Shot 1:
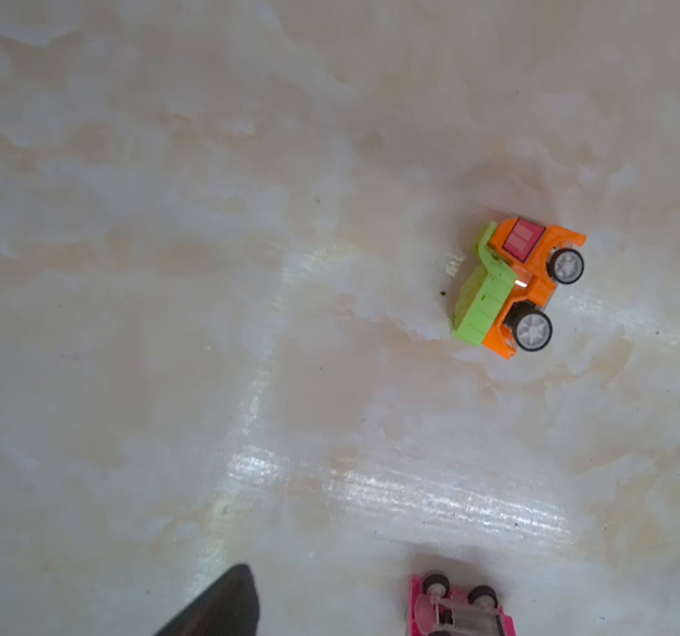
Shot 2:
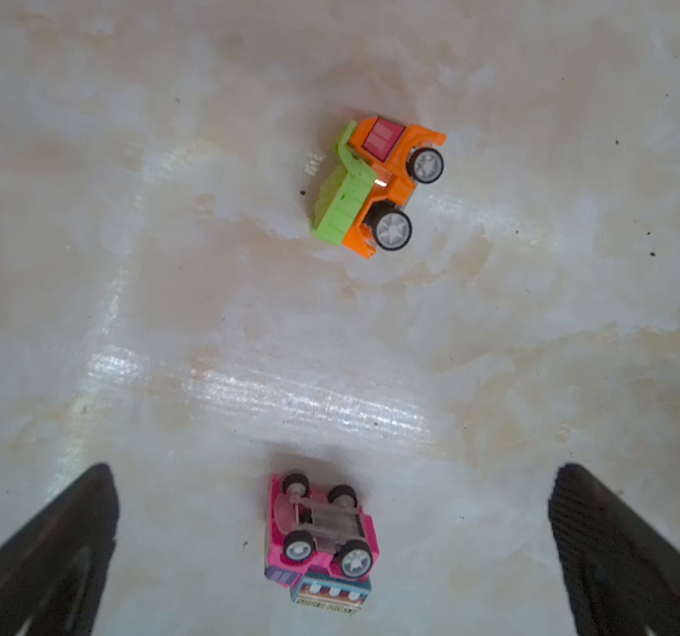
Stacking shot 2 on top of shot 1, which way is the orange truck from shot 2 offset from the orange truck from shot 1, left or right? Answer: Left.
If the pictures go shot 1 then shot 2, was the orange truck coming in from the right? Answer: Yes.
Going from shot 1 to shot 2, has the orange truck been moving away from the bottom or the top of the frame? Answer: The bottom.
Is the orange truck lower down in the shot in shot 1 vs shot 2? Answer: Yes.
